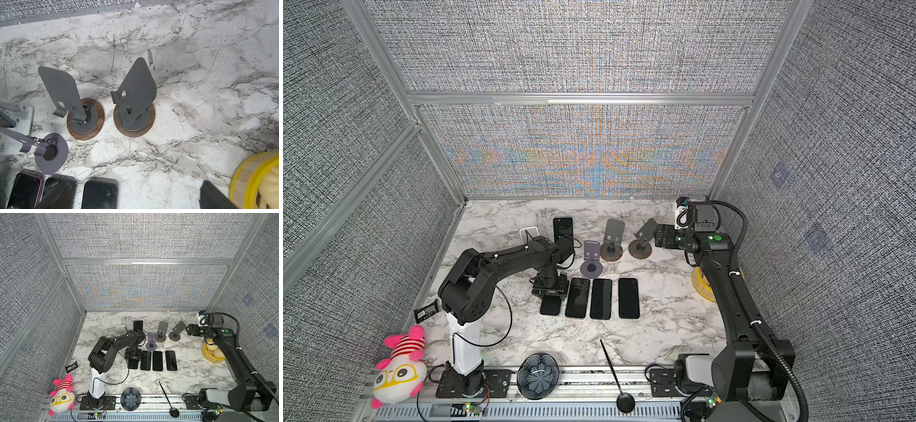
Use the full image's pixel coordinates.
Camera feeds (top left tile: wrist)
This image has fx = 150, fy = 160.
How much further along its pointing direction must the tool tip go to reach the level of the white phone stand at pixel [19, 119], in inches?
Still 9.6 in.
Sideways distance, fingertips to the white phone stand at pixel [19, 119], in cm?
From here, 28.0 cm to the left.
